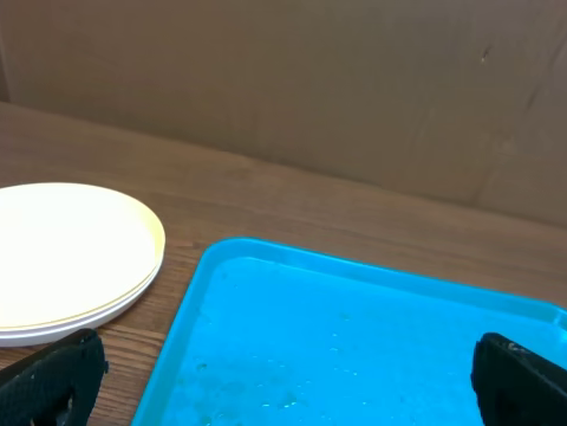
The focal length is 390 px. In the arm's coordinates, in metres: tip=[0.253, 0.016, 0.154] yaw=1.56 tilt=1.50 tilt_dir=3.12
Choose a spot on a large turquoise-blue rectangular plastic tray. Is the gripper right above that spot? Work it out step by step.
Large turquoise-blue rectangular plastic tray: at (319, 339)
Spot straight below the gripper: below the picture
Gap right in the picture ~ 0.065 m
Gap up in the picture ~ 0.158 m
Picture right, in the arm's axes = (cos(yaw), sin(yaw)) = (cos(1.56), sin(1.56)) = (0.011, 1.000)
Picture up, in the arm's axes = (-sin(yaw), cos(yaw)) = (-1.000, 0.011)
Move = gap right * picture right + gap up * picture up = 0.065 * (0.011, 1.000) + 0.158 * (-1.000, 0.011) = (-0.157, 0.067) m
New position = tip + move = (0.253, 0.016) + (-0.157, 0.067) = (0.096, 0.083) m
Length of the move = sqrt((-0.157)**2 + 0.067**2) = 0.171 m
Lined up (within 0.02 m)? 0.171 >= 0.02, so no
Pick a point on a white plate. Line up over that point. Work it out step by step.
White plate: at (31, 253)
Spot straight below the gripper: below the picture
Gap right in the picture ~ -0.187 m
Gap up in the picture ~ 0.198 m
Picture right, in the arm's axes = (cos(yaw), sin(yaw)) = (cos(1.56), sin(1.56)) = (0.011, 1.000)
Picture up, in the arm's axes = (-sin(yaw), cos(yaw)) = (-1.000, 0.011)
Move = gap right * picture right + gap up * picture up = -0.187 * (0.011, 1.000) + 0.198 * (-1.000, 0.011) = (-0.200, -0.185) m
New position = tip + move = (0.253, 0.016) + (-0.200, -0.185) = (0.053, -0.169) m
Length of the move = sqrt((-0.200)**2 + (-0.185)**2) = 0.272 m
Lined up before the move (within 0.02 m)? 0.272 >= 0.02, so no
